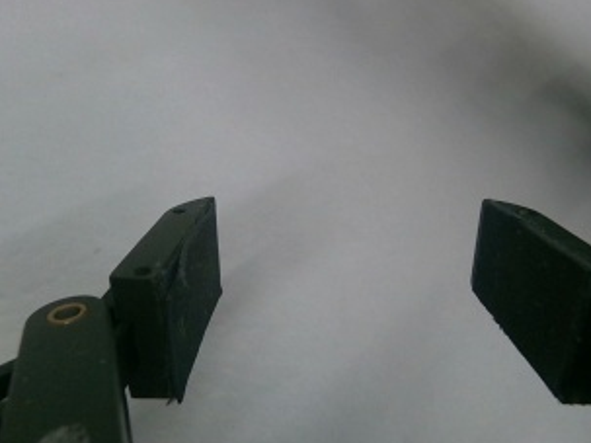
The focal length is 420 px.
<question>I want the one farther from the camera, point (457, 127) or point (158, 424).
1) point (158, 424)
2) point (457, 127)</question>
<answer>2</answer>
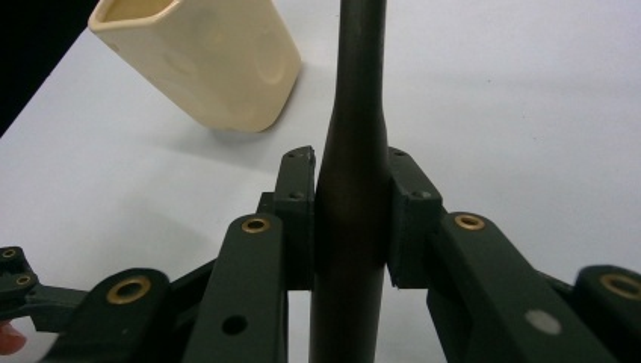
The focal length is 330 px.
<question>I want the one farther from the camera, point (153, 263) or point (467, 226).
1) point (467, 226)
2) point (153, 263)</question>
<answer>2</answer>
